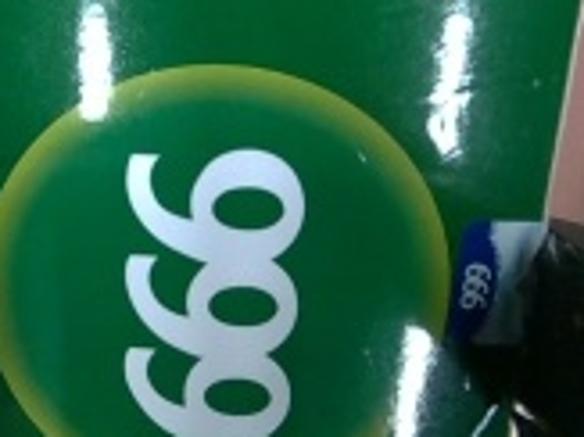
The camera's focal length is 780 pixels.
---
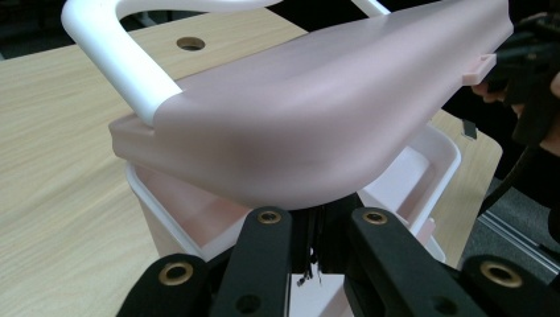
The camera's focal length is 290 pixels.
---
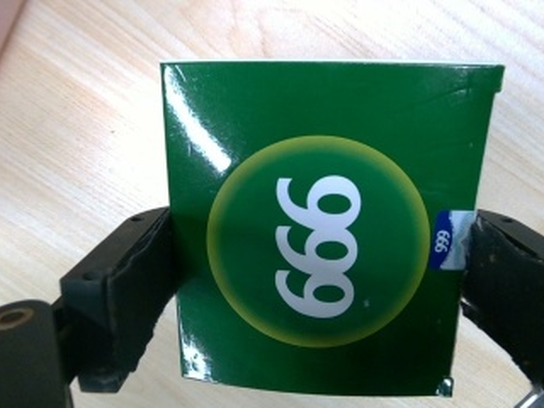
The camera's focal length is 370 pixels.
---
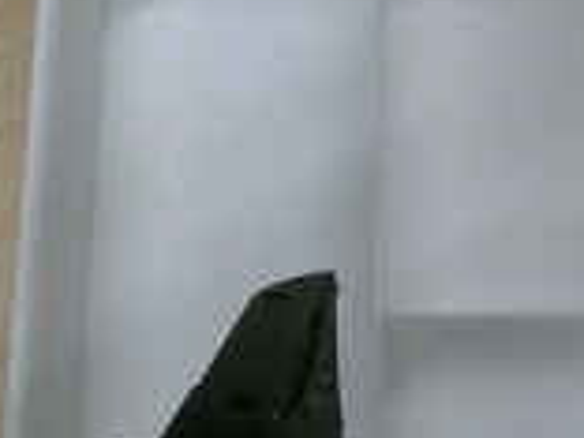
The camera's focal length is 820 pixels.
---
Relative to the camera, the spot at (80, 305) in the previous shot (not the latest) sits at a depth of 2.5 in.
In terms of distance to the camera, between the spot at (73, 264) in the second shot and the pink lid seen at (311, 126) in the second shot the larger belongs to the spot at (73, 264) in the second shot.
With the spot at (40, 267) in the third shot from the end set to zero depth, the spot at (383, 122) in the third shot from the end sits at -5.7 in.
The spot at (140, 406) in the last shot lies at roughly 8.0 in from the camera.
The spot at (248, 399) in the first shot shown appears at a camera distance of 3.5 in.
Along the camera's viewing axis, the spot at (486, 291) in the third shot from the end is 2.0 in out.
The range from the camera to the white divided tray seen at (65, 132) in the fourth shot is 8.3 in.
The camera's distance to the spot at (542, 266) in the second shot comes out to 44.9 in.
